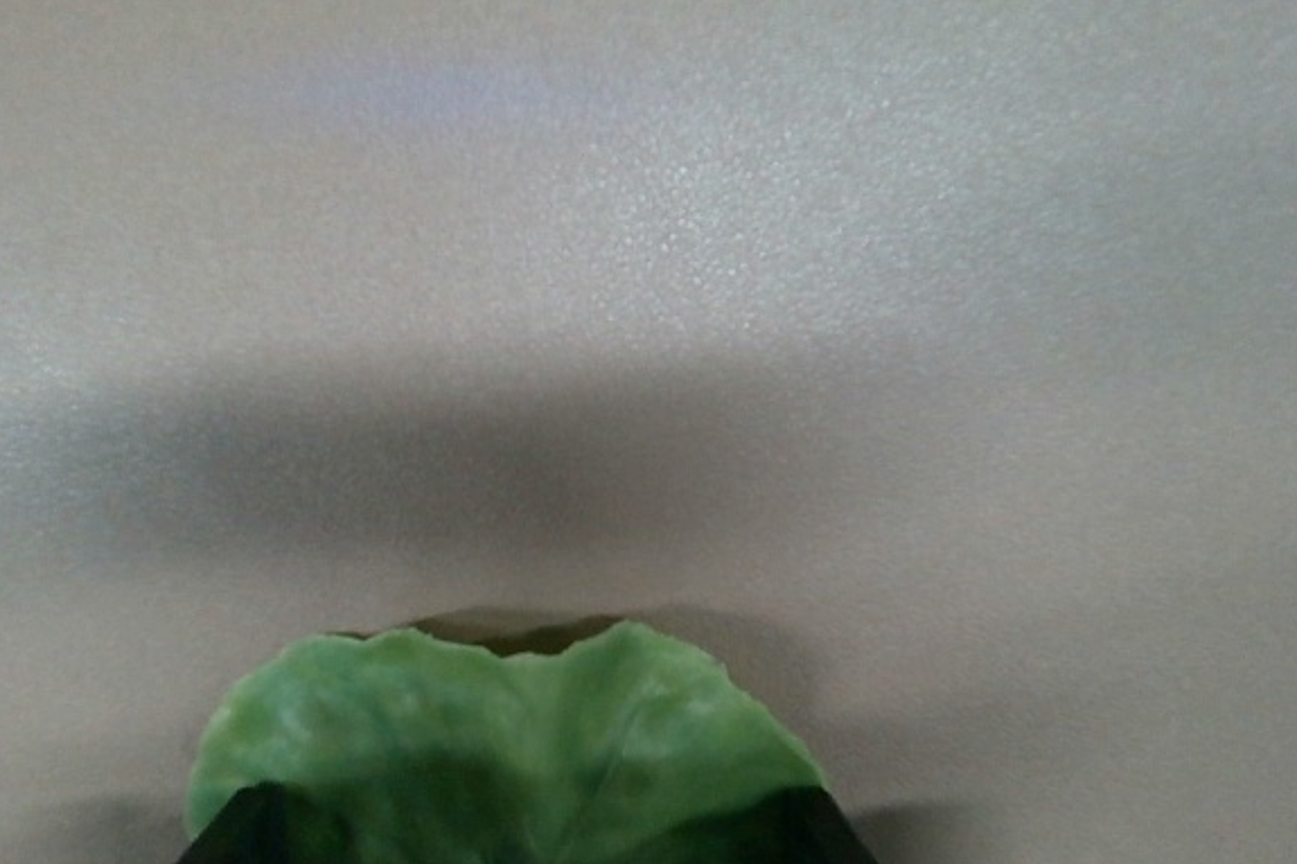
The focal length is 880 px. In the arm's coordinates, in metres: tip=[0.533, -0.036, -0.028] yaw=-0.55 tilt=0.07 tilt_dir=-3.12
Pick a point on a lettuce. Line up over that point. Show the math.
Lettuce: at (508, 840)
Going straight down, the gripper lands at: (536, 799)
Offset right in the picture ≈ -0.001 m
Offset up in the picture ≈ 0.008 m (measured in the arm's xy plane; from this camera angle, the point appears below the landing spot)
Picture right, in the arm's axes = (cos(yaw), sin(yaw)) = (cos(-0.55), sin(-0.55)) = (0.853, -0.523)
Picture up, in the arm's axes = (-sin(yaw), cos(yaw)) = (0.523, 0.853)
Move = offset right × picture right + offset up × picture up = -0.001 × (0.853, -0.523) + 0.008 × (0.523, 0.853) = (0.003, 0.007) m
Goal = tip + move = (0.533, -0.036) + (0.003, 0.007) = (0.536, -0.029) m
Distance to move = √(0.003² + 0.007²) = 0.008 m
Lined up to begin with (within 0.02 m)? 0.008 < 0.02, so yes
